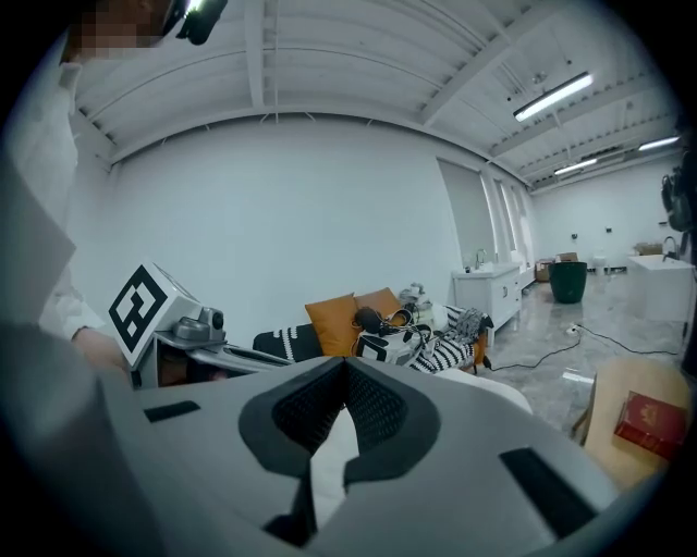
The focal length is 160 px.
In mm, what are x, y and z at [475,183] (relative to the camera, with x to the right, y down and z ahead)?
(2317, -1674, 2328)

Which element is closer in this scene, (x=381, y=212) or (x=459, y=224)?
(x=381, y=212)

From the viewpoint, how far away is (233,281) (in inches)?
44.67

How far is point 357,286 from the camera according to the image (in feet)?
4.644

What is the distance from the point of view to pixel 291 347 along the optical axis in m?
1.150

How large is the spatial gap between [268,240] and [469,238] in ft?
8.523

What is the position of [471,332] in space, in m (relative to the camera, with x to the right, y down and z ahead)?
(0.880, 0.410, 0.986)

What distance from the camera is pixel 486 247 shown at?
2258 mm

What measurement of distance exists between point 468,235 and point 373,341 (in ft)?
7.369

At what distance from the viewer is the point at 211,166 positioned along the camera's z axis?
1088 mm

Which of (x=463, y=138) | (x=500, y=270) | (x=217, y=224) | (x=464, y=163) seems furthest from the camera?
(x=464, y=163)

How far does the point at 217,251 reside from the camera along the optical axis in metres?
1.103

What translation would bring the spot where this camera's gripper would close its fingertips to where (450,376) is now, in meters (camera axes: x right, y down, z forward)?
(0.407, 0.345, 0.417)

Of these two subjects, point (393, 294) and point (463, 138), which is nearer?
point (393, 294)

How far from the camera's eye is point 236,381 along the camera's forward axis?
0.200 feet

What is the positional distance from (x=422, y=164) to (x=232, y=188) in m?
2.122

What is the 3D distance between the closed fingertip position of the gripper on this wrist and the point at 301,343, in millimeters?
1217

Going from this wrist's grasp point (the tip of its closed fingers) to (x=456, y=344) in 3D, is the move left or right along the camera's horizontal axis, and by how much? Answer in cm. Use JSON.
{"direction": "right", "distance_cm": 77.7}

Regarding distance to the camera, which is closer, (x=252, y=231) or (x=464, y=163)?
(x=252, y=231)

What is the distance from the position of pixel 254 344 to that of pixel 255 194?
1.223 meters

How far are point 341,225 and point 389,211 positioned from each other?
531 millimetres

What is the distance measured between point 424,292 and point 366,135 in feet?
6.022

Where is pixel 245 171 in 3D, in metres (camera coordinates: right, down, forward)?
(-0.906, -0.923, 1.184)

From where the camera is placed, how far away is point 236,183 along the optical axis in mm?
1160

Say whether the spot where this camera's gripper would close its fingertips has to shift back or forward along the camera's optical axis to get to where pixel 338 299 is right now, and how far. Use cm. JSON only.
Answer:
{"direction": "forward", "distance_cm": 115.3}

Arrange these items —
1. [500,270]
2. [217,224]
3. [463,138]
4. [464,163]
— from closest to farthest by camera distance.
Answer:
[217,224] < [500,270] < [463,138] < [464,163]

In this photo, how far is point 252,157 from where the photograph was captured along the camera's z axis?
1.200 meters
